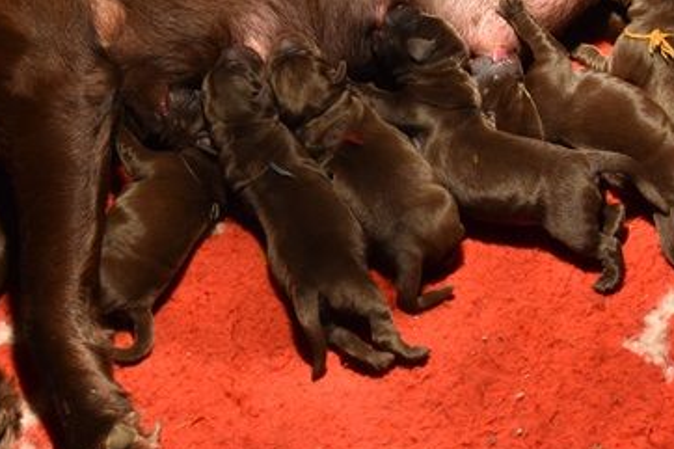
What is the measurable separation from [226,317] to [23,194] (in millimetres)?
509

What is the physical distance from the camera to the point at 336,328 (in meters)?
2.44

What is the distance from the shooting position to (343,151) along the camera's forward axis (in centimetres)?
253

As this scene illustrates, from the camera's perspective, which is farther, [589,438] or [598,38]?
[598,38]

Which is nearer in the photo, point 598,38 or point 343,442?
point 343,442

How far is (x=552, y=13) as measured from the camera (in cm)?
284

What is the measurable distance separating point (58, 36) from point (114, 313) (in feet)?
1.83

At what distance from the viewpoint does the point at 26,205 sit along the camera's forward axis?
7.70ft

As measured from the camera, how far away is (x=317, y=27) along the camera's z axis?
2.71m

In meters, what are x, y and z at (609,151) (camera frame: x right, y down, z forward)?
(0.53, -0.14, 2.52)

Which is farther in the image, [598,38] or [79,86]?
[598,38]

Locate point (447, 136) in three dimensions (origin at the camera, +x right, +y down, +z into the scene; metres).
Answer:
(0.22, -0.18, 2.54)

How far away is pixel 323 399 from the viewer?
2.48 m

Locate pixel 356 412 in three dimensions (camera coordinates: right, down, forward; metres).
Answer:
(0.04, 0.36, 2.46)

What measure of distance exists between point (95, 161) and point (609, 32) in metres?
1.30

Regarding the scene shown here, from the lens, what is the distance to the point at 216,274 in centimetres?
267

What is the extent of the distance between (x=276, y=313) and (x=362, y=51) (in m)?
0.61

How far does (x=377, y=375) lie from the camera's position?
98.2 inches

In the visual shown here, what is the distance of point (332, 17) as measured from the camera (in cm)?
272

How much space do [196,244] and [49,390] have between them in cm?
47

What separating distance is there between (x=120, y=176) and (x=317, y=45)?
534 millimetres
